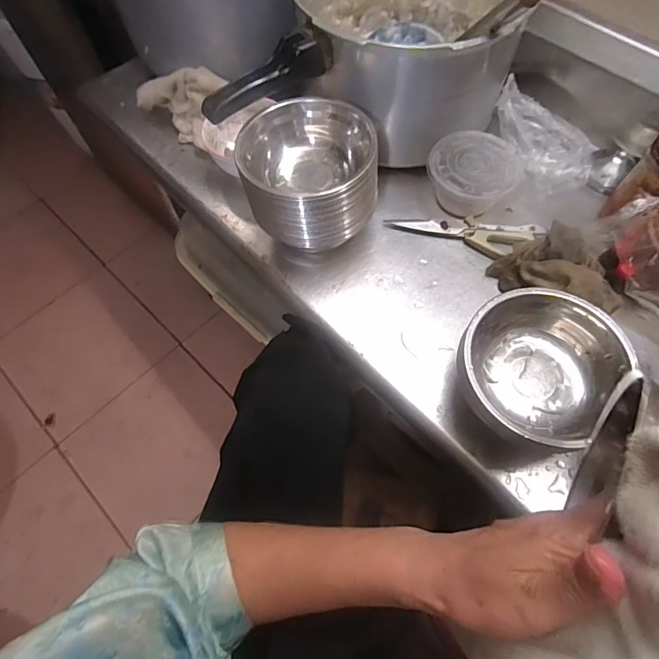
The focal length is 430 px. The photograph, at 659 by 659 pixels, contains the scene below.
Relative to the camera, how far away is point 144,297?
1.314m

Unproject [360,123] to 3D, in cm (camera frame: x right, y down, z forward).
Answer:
(3.3, -21.7, 45.8)

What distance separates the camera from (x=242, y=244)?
1.854 ft

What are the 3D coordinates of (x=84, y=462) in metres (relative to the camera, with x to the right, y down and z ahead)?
(-0.616, 0.335, 1.092)

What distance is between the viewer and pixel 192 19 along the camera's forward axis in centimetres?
56.9

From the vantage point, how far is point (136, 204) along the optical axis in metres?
1.342

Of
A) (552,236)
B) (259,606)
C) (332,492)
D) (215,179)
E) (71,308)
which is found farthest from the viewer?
(71,308)

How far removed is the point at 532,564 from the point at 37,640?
0.239 meters

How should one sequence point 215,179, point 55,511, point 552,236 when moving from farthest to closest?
point 55,511 → point 215,179 → point 552,236

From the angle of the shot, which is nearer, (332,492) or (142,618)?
(142,618)

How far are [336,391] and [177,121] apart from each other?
49.4cm

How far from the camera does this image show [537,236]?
21.30 inches

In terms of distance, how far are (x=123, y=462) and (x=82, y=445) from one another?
0.116 meters

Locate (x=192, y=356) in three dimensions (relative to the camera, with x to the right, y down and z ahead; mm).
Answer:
(-384, 75, 1220)

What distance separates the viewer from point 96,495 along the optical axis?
1.064 meters

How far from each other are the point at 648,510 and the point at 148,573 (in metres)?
0.272

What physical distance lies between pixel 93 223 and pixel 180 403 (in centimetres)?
74.4

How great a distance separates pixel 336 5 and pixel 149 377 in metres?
0.965

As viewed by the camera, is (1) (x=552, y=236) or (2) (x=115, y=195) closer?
(1) (x=552, y=236)

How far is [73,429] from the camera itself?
1.161m

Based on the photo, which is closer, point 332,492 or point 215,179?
point 332,492

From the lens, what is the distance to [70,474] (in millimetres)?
1078

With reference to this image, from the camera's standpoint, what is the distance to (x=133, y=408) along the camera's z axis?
45.86 inches
